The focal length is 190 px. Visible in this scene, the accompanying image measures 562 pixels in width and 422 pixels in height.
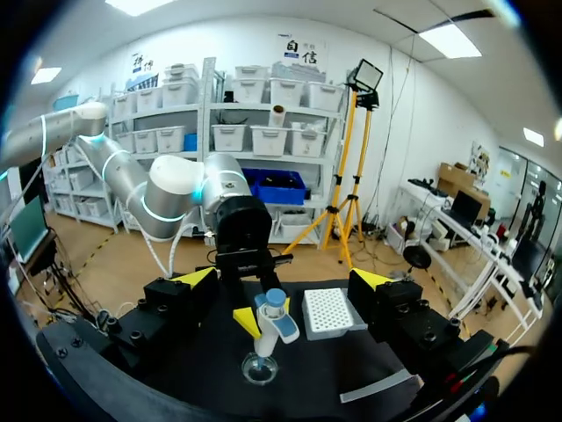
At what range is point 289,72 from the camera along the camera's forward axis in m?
1.62

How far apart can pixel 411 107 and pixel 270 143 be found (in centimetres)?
209.3

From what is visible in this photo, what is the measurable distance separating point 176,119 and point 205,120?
0.66 m

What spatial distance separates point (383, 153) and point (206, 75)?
2.16 m

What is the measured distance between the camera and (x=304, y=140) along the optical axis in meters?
1.45

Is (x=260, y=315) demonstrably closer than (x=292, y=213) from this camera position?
Yes

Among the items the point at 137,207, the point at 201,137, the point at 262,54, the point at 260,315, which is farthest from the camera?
the point at 262,54

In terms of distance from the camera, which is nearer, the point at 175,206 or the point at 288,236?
the point at 175,206

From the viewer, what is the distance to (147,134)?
1.28 meters

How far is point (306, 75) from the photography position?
164.3cm

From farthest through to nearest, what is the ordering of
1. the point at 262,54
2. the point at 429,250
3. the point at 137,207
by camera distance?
1. the point at 429,250
2. the point at 262,54
3. the point at 137,207

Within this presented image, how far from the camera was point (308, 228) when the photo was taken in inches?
66.76

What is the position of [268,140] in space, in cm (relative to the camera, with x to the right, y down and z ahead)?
(-12.9, -50.8, 137.2)

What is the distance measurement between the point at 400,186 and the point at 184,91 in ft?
8.44

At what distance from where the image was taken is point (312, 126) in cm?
129.8

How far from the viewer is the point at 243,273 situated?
21.8cm

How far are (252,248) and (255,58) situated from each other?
209.9 cm

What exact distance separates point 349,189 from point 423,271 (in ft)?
4.67

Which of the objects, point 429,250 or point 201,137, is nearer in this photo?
point 201,137

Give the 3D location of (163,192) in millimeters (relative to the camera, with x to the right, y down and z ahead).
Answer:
(-207, -24, 267)

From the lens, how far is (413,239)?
6.082 ft

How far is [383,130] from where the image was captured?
1956mm

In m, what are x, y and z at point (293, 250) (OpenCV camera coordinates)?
(0.095, 0.478, 1.974)
